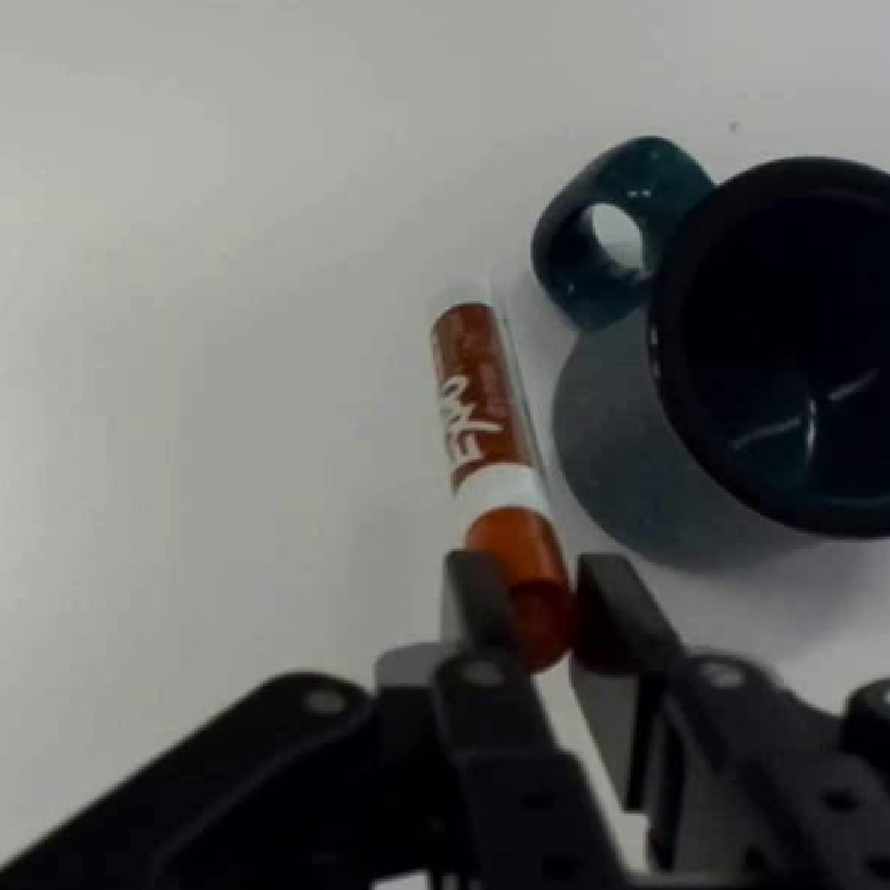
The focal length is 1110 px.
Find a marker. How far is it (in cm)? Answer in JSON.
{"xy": [480, 388], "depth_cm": 22.1}
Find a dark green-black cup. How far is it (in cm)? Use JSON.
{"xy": [665, 456], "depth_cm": 29.3}
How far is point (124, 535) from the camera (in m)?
0.34
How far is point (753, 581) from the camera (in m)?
0.37
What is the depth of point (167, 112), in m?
0.37
